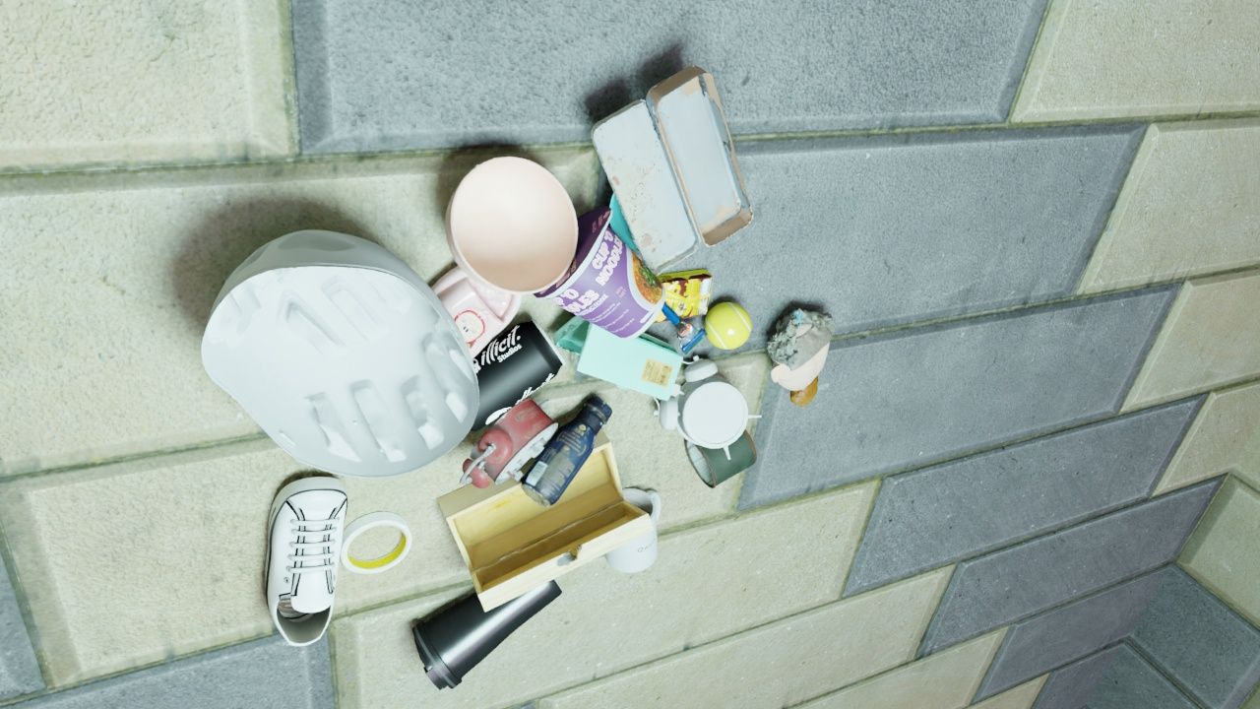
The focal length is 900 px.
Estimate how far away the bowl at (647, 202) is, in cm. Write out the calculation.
Opposite edges: (629, 143), (677, 259)
Physical size ≈ 15.1 cm
Apparent size = sqrt((677 - 629)^2 + (259 - 143)^2) = 126 px
Depth = focal length * physical size / apparent size = 900 * 15.1 / 126 = 107.9 cm
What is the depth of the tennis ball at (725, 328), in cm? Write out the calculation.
Opposite edges: (728, 301), (728, 349)
Physical size ≈ 6.7 cm
Apparent size = 349 - 301 = 48 px
Depth = focal length * physical size / apparent size = 900 * 6.7 / 48 = 125.6 cm
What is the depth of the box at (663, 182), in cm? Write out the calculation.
Opposite edges: (648, 90), (714, 245)
Physical size ≈ 19.3 cm
Apparent size = sqrt((714 - 648)^2 + (245 - 90)^2) = 168 px
Depth = focal length * physical size / apparent size = 900 * 19.3 / 168 = 103.4 cm
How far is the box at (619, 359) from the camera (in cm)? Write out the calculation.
Opposite edges: (553, 336), (680, 374)
Physical size ≈ 17.1 cm
Apparent size = sqrt((680 - 553)^2 + (374 - 336)^2) = 133 px
Depth = focal length * physical size / apparent size = 900 * 17.1 / 133 = 115.7 cm
